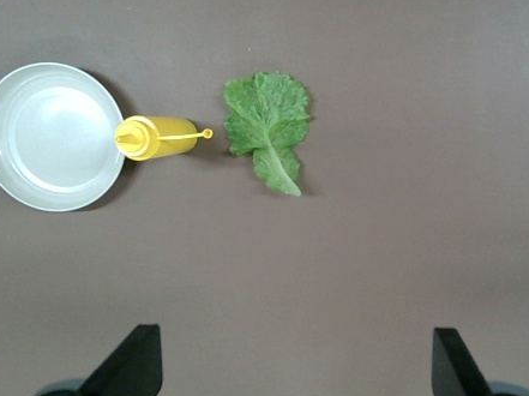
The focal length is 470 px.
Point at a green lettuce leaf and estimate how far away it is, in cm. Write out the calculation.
Pixel: (269, 119)
Edge pixels: (266, 72), (266, 185)
Size in pixels = 185 - 72 = 113 px
True size ~ 14.9 cm
Depth = focal length * true size / size in pixels = 470 * 14.9 / 113 = 62.0 cm
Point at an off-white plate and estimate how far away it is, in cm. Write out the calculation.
Pixel: (49, 119)
Edge pixels: (51, 63), (51, 210)
Size in pixels = 210 - 63 = 147 px
True size ~ 19.7 cm
Depth = focal length * true size / size in pixels = 470 * 19.7 / 147 = 63.0 cm
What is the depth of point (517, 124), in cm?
62.3
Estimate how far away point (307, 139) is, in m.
0.632
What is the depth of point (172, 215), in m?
0.646
